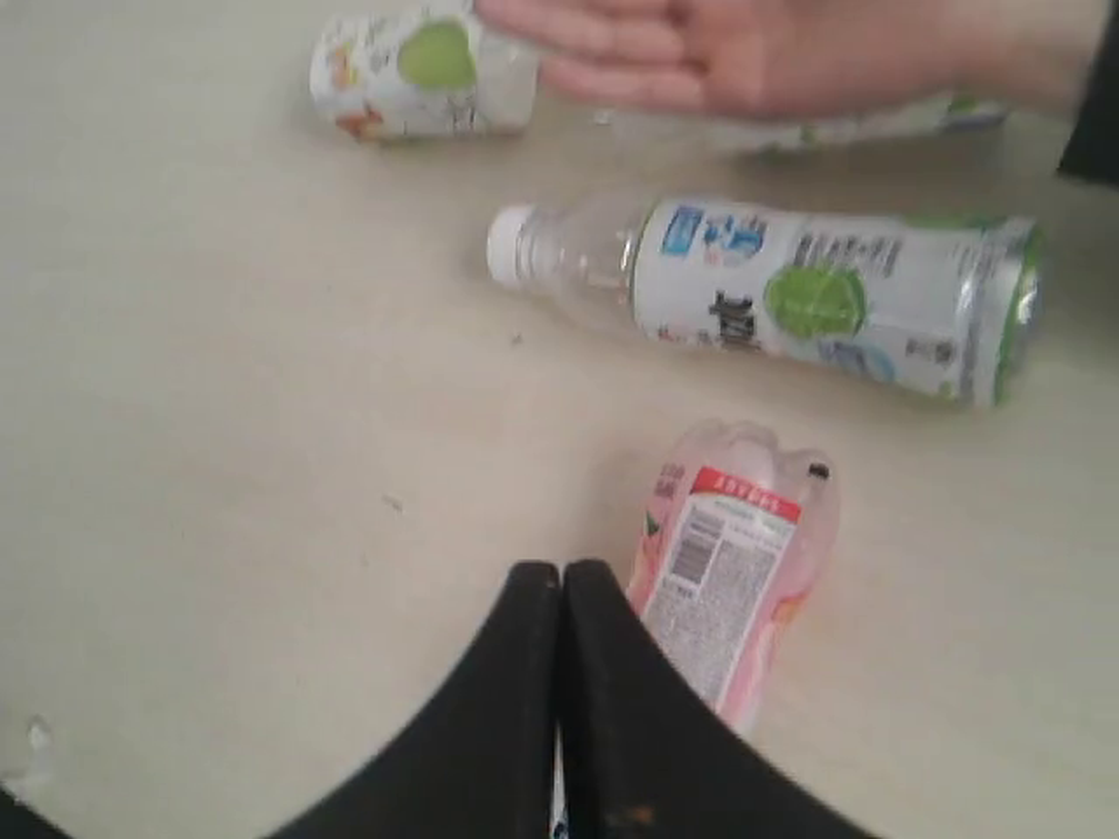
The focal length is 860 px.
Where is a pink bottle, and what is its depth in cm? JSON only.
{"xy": [735, 567], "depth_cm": 28.8}
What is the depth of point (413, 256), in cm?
47.7
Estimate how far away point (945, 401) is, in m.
0.334
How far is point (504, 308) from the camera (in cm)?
43.8
